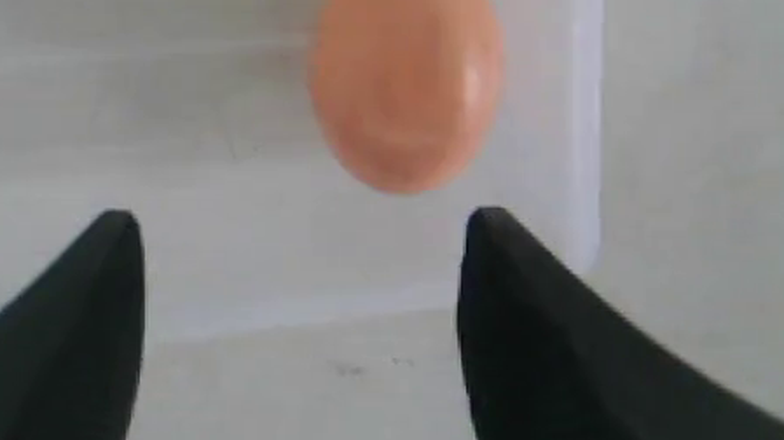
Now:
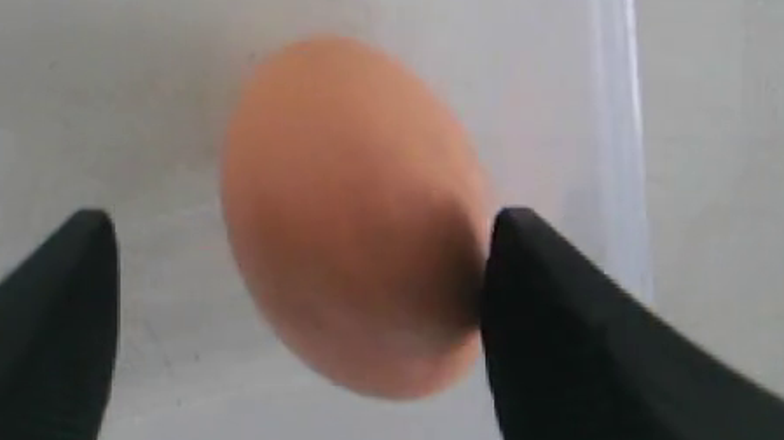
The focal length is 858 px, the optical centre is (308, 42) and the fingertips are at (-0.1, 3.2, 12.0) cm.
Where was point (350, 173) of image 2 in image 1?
[415, 37]
